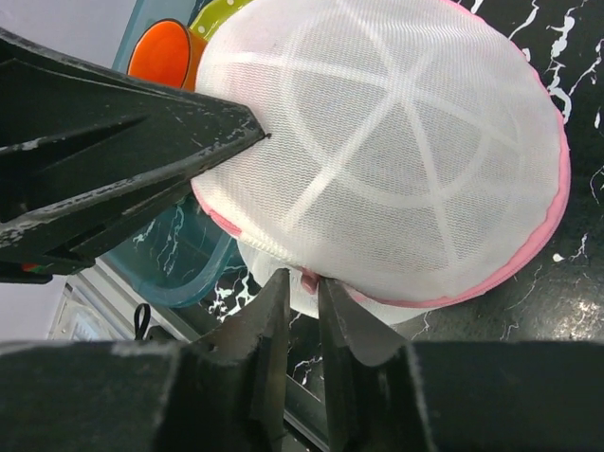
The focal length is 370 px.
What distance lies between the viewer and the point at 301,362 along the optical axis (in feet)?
1.122

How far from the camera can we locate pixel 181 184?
4.89 inches

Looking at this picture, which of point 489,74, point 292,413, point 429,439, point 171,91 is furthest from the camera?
point 292,413

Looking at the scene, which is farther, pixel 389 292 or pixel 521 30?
pixel 521 30

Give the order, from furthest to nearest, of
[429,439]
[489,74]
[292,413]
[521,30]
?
[292,413] → [521,30] → [489,74] → [429,439]

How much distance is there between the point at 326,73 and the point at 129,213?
0.082 meters

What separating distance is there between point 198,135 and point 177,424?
3.99 inches

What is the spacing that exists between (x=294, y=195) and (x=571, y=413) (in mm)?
103

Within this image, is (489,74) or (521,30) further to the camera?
(521,30)

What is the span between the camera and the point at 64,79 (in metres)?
0.118

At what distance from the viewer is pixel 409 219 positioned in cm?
13.3

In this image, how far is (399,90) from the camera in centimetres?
13.1

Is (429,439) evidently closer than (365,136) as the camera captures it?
Yes

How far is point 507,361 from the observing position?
32 mm

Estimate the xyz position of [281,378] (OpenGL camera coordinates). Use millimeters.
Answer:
(-6, -41, -99)

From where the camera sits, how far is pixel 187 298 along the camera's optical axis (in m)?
0.309

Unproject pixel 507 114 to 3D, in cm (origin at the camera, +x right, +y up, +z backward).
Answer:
(8.1, 4.4, -14.4)

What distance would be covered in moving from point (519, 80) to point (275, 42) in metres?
0.100

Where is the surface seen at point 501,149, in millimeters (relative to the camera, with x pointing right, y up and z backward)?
(77, 30, -142)

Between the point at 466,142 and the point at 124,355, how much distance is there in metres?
0.135

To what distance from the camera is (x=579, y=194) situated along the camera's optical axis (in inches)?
9.61

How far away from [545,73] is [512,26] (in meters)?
0.047

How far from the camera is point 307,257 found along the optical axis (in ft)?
0.429
